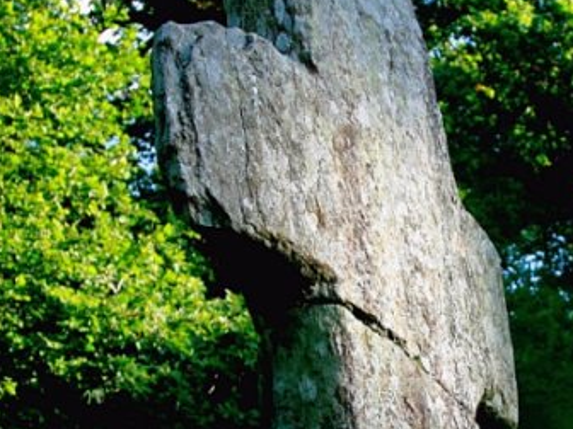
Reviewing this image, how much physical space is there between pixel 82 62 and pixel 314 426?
9.62 meters

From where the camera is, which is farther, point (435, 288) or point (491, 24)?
point (491, 24)

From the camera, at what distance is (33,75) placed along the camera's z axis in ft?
48.6

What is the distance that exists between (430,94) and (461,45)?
32.0 feet

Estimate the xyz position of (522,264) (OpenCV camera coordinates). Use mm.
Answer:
(2993, 633, 17375)

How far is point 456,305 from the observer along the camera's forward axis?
277 inches

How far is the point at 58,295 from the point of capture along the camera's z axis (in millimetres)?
13627

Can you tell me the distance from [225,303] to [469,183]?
12.7ft

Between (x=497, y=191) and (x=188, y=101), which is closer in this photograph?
(x=188, y=101)

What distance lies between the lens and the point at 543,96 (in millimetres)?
16902

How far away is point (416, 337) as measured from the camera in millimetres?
6589

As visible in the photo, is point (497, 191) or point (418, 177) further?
point (497, 191)

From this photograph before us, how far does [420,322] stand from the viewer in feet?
21.9

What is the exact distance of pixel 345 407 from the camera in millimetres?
6049

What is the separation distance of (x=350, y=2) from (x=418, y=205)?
3.69ft

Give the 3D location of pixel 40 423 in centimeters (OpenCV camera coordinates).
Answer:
(-256, 218, 1452)

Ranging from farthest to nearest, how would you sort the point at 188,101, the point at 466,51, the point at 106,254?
the point at 466,51 > the point at 106,254 > the point at 188,101

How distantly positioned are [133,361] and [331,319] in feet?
26.5

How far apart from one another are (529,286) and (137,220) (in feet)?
16.6

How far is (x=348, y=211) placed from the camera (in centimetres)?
656

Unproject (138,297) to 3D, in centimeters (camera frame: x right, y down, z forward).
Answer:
(-151, 86, 1439)

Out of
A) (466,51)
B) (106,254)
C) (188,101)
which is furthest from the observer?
(466,51)

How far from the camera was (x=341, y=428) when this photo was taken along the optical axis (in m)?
6.01
